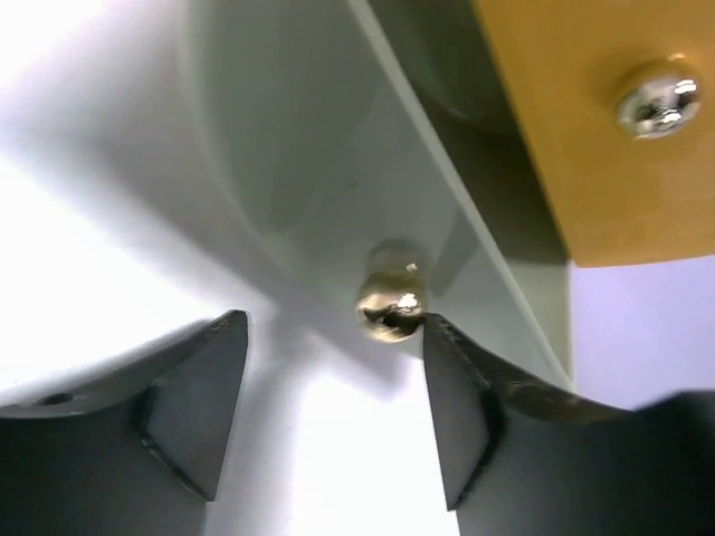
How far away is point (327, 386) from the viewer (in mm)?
201

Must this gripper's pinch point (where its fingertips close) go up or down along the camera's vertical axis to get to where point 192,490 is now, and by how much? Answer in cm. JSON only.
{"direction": "down", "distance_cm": 3.2}

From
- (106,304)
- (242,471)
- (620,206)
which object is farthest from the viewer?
(620,206)

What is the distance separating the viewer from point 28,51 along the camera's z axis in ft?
0.39

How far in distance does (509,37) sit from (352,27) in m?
0.08

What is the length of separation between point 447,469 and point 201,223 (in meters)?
0.11

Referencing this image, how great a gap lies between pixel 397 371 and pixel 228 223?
136 mm

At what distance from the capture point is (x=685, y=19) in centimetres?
12.0

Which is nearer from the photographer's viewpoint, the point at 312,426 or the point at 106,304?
the point at 106,304

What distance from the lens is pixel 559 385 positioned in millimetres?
182

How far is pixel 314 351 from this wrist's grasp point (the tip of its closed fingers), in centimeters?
5.2

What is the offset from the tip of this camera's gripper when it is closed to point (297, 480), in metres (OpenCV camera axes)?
(-0.016, 0.068, 0.029)

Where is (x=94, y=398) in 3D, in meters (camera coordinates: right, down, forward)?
(-0.044, 0.022, 0.075)

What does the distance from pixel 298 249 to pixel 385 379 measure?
0.421 ft

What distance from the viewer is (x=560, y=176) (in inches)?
6.89

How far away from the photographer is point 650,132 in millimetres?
133

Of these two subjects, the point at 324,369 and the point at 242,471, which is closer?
the point at 242,471

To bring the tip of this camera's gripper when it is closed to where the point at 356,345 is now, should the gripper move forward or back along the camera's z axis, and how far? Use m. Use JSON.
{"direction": "forward", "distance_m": 0.074}

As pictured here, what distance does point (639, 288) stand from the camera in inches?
21.65

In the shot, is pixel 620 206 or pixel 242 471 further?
pixel 620 206

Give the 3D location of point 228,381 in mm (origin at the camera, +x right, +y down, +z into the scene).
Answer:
(-34, 31, 123)

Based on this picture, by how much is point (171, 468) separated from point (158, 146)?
104 mm

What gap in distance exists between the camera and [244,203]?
125 mm

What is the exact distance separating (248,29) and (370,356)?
0.18m

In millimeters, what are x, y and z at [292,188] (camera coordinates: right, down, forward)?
(-15, -22, 113)

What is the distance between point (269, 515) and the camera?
0.17 meters

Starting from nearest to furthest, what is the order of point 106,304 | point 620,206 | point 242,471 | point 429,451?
point 106,304 < point 242,471 < point 620,206 < point 429,451
